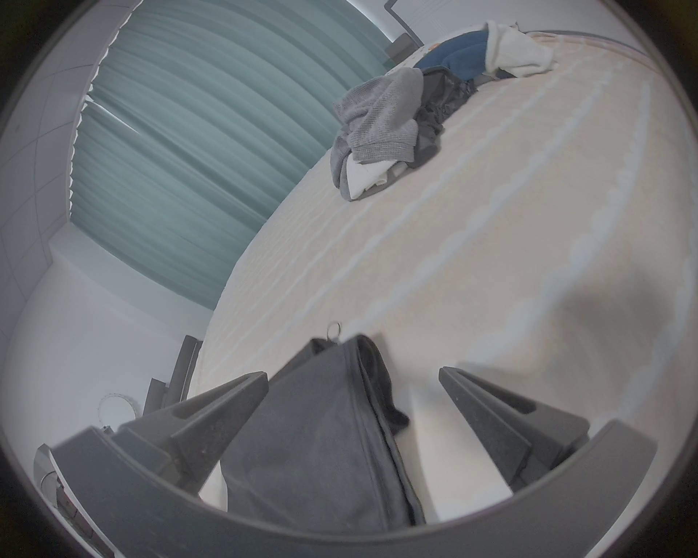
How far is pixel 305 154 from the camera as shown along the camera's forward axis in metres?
1.24

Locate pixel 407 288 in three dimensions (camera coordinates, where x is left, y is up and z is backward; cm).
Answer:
(-4.8, -0.7, -14.9)

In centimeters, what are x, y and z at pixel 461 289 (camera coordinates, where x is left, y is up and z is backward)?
(-7.6, -0.6, -11.6)

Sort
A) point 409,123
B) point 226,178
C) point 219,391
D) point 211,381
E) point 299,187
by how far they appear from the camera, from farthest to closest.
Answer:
point 226,178
point 299,187
point 211,381
point 409,123
point 219,391

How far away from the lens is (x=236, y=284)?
81.2 cm

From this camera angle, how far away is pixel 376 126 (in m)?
0.19

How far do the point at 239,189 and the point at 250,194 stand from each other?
0.10 metres

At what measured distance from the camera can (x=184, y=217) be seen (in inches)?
53.40

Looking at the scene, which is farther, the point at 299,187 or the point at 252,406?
the point at 299,187

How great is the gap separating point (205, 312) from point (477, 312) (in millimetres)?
2909

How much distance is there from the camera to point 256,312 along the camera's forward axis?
39.2 cm

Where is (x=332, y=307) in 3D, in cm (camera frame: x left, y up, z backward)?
(1.8, -3.1, -20.7)

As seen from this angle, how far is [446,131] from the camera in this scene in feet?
0.70

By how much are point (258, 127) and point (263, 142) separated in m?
0.12

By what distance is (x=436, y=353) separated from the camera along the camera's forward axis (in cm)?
10.8

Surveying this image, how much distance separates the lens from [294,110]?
39.51 inches

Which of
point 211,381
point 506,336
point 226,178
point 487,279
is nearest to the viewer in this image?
point 506,336

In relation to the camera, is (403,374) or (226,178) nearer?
(403,374)

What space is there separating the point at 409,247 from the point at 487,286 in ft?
0.26

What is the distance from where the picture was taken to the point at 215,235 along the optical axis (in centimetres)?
156.5

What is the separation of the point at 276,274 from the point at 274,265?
0.06 m

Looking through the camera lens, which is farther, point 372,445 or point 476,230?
point 476,230

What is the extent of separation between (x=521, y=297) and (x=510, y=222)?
0.06m
